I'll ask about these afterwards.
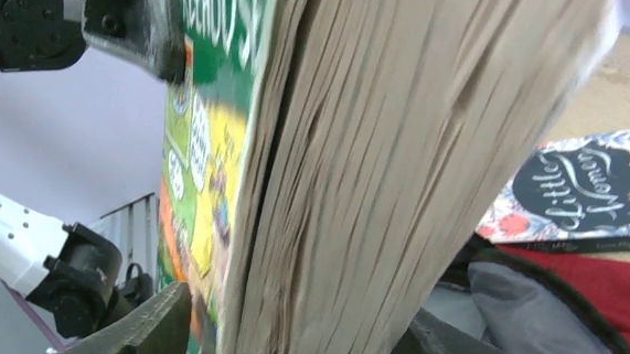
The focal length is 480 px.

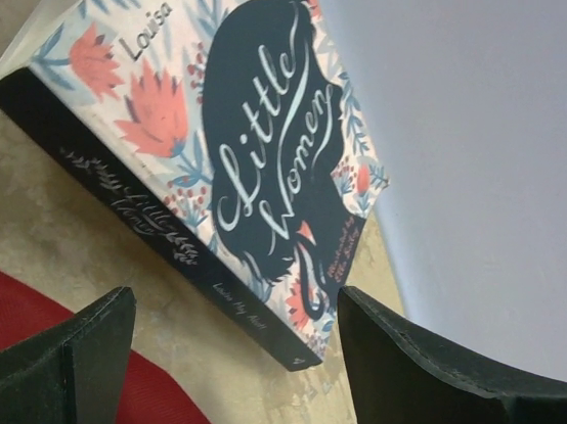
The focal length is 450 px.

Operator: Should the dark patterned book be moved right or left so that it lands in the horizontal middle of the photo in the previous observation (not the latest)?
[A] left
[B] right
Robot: A
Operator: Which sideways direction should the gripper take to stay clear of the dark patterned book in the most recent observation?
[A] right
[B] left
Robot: A
